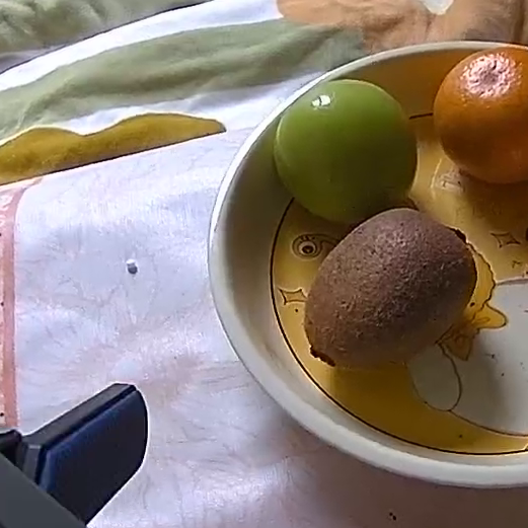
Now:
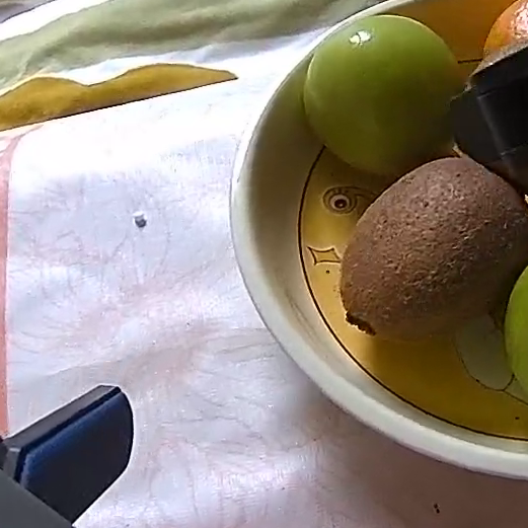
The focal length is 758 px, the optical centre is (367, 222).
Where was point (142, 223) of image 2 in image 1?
[133, 270]
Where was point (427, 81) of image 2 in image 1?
[380, 139]
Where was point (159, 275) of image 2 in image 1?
[149, 316]
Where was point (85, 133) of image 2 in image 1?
[81, 187]
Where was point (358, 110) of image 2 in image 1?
[318, 168]
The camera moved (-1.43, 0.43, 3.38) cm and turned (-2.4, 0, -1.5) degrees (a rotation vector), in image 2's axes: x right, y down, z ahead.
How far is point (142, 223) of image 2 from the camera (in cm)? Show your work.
Match in image 1: (133, 270)
Lens distortion: too large to triangulate
Depth by eye ≈ 27.2 cm
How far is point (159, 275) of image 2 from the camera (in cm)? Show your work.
Match in image 1: (149, 316)
Lens distortion: too large to triangulate
Depth by eye ≈ 26.0 cm
